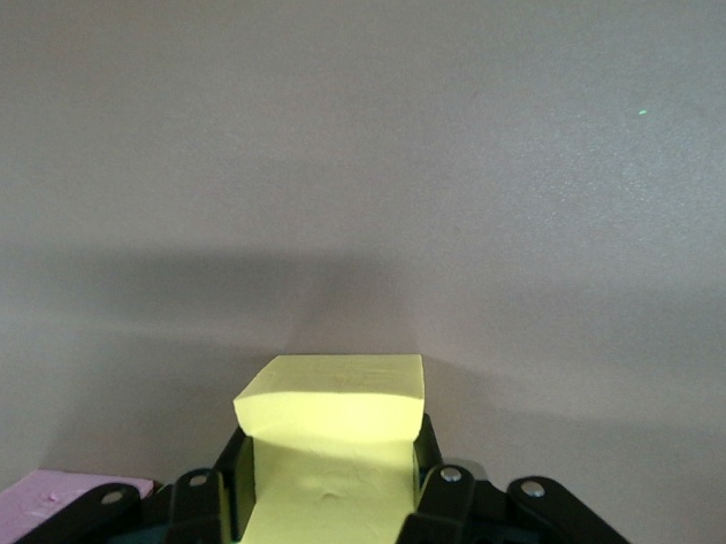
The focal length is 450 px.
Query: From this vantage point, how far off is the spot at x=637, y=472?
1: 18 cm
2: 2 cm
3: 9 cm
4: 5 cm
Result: 1
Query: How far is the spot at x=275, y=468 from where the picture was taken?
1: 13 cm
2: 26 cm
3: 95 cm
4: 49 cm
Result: 1
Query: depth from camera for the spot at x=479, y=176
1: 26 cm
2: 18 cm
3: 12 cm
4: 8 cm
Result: 2
